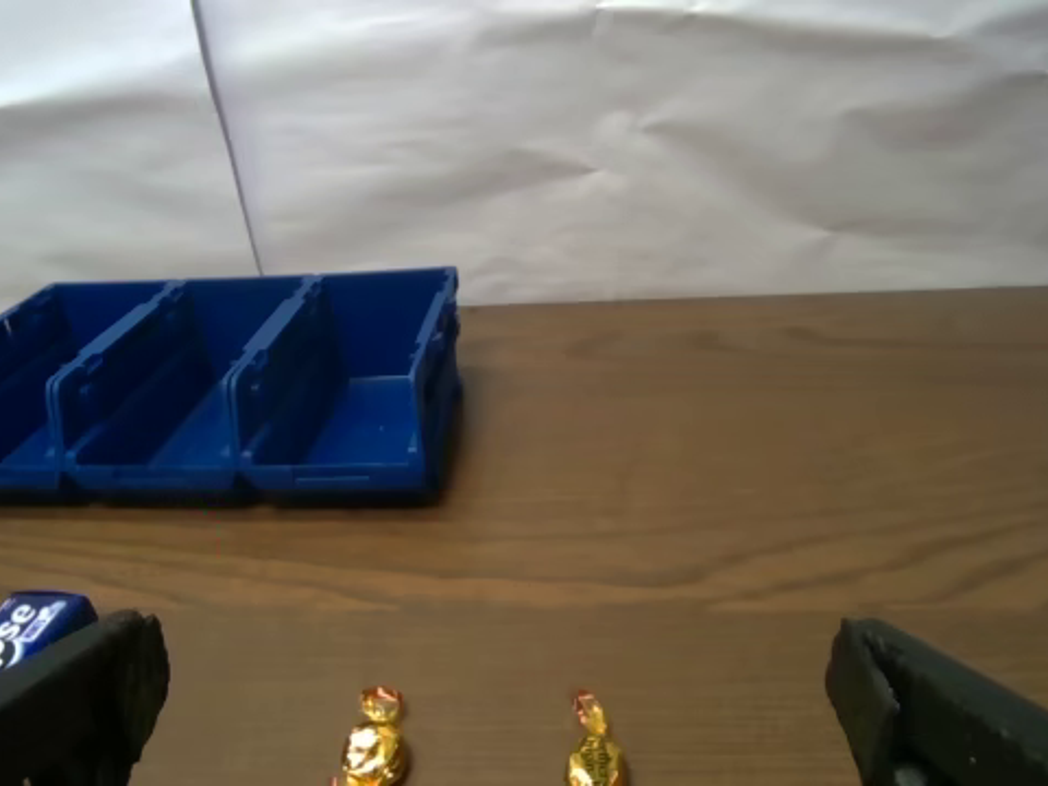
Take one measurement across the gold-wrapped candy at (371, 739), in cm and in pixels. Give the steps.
Physical size ≈ 2.0 cm
Endpoints: (351, 733), (404, 751)
Size in pixels = √((404 - 351)² + (751 - 733)²) = 56 px
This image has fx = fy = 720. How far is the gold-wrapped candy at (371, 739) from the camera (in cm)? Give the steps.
Depth = focal length · physical size / size in pixels = 720 · 2.0 / 56 = 25.7 cm
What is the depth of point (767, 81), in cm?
50.0
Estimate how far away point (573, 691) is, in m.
0.279
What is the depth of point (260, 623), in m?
0.320
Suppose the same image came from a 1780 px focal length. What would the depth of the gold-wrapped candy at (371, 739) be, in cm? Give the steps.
Depth = focal length · physical size / size in pixels = 1780 · 2.0 / 56 = 63.6 cm
